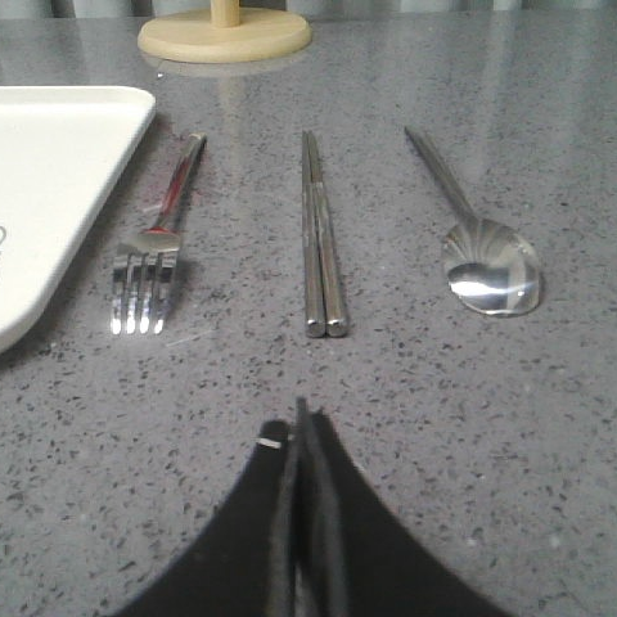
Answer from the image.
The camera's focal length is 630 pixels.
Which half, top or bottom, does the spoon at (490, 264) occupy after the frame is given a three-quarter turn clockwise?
top
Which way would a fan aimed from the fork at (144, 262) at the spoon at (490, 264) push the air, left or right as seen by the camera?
right
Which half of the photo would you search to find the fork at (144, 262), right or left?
left
